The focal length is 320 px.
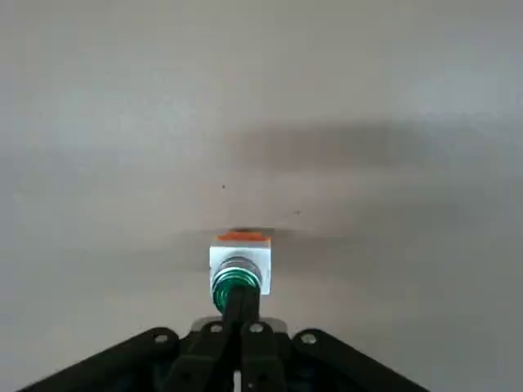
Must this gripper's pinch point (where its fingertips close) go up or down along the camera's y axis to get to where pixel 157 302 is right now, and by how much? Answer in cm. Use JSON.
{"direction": "down", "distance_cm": 2.7}

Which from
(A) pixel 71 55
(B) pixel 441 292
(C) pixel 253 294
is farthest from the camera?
(B) pixel 441 292

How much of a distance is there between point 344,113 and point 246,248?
0.110m

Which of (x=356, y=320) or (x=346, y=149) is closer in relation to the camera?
(x=346, y=149)

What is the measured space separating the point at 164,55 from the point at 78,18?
0.058m

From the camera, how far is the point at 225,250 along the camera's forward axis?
0.187 metres

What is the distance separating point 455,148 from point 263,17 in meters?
0.154

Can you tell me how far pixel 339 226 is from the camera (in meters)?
0.226

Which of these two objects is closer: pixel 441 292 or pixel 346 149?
pixel 346 149

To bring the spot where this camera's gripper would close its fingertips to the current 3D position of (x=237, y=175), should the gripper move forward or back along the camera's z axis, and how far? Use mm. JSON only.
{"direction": "forward", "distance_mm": 63}

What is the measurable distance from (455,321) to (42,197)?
0.319 m

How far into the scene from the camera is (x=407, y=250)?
22.9 cm

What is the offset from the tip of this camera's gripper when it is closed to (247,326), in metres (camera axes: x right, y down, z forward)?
(0.003, -0.006, -0.044)

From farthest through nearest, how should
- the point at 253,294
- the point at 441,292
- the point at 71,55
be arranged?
the point at 441,292
the point at 71,55
the point at 253,294

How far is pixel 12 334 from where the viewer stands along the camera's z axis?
24.5 centimetres

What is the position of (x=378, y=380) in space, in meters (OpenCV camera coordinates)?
(0.031, 0.047, 0.083)

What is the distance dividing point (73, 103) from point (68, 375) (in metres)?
0.183

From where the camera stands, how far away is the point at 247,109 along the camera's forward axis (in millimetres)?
210

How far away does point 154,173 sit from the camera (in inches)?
8.62

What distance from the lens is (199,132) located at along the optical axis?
0.213 metres

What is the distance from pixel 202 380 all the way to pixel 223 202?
0.150 meters

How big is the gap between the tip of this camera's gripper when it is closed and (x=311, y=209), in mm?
91

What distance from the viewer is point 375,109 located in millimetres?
210

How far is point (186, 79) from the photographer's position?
8.13 inches

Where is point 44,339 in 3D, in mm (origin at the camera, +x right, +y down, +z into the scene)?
(-171, 109, 246)

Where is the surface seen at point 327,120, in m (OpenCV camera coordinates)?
(0.043, -0.053, 0.211)

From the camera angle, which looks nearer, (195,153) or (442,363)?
(195,153)
